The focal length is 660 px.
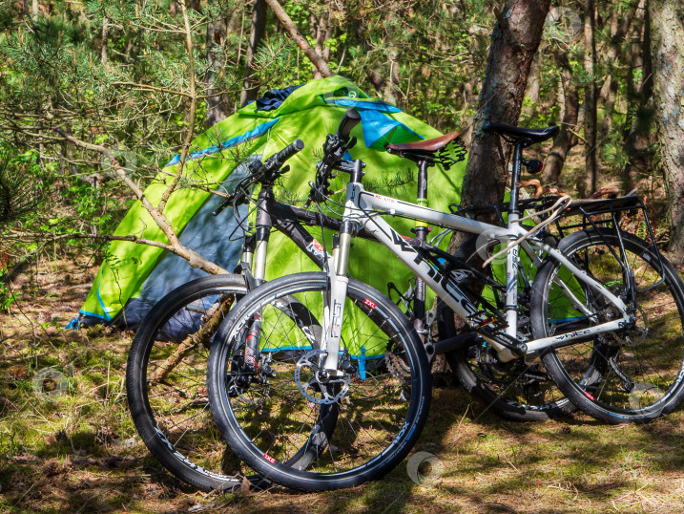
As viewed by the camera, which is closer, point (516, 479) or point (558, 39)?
point (516, 479)

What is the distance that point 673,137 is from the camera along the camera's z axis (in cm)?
562

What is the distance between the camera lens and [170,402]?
3.37 m

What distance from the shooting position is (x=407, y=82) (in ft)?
30.1

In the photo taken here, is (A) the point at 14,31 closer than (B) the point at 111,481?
No

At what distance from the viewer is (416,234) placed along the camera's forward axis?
3.12 metres

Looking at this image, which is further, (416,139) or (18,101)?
(416,139)

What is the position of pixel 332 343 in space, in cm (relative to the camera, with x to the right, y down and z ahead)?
(-4, 33, 252)

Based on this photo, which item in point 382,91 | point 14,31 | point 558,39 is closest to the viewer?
point 14,31

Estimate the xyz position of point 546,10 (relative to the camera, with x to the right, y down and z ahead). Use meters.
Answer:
(1.04, -1.26, 3.40)

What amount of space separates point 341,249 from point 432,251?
0.53 metres

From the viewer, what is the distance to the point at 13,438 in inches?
116

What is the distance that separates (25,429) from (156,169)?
1395mm

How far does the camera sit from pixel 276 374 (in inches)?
105

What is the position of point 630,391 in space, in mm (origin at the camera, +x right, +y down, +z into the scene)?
(1364, 635, 3161)

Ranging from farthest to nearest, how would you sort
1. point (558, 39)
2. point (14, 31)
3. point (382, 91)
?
point (382, 91) > point (558, 39) > point (14, 31)

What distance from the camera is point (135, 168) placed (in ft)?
11.3

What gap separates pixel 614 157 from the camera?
7.06m

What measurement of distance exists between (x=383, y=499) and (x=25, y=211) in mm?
1937

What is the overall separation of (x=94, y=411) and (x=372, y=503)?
161 centimetres

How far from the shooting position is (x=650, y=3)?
557cm

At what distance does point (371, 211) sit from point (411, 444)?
940 mm

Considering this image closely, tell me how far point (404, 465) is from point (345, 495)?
367 millimetres
